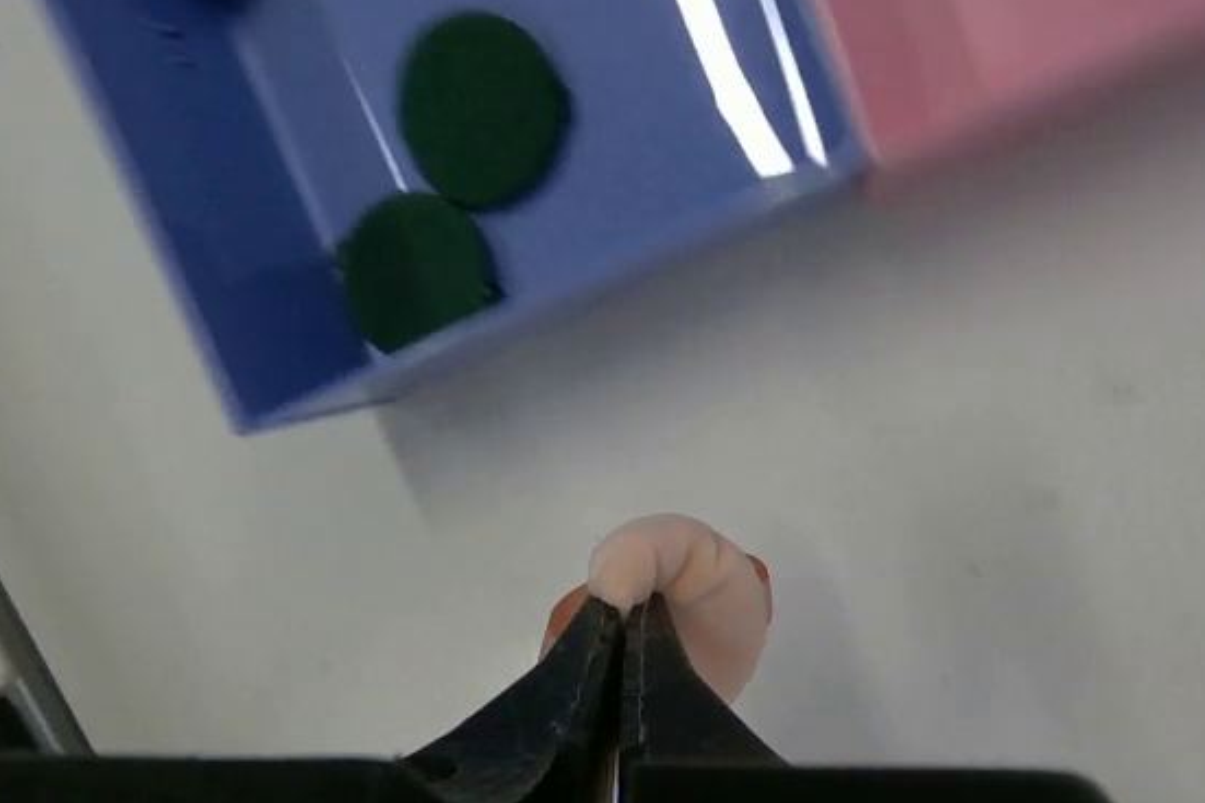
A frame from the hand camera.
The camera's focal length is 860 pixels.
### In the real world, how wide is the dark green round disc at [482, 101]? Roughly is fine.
0.05 m, roughly.

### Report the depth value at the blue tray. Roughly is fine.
Roughly 0.26 m from the viewpoint.

